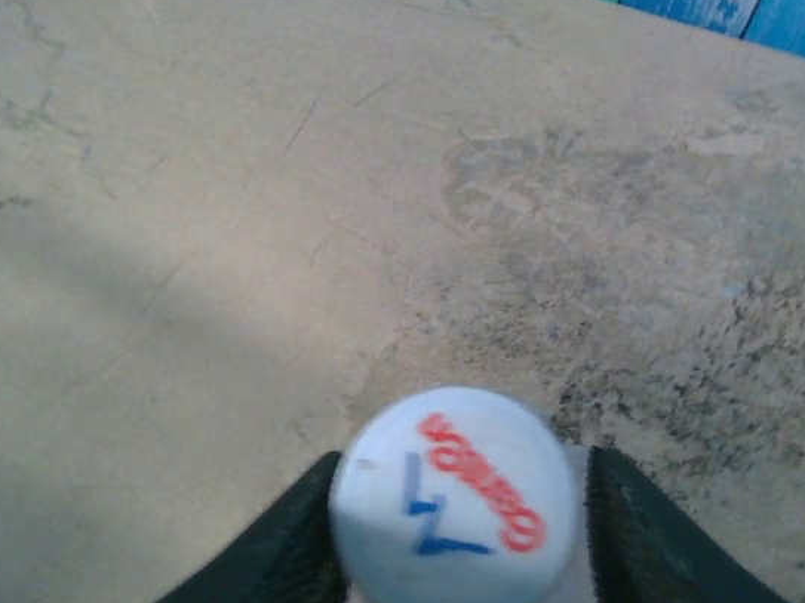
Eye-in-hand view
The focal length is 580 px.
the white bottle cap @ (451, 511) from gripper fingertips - 1.6 cm.
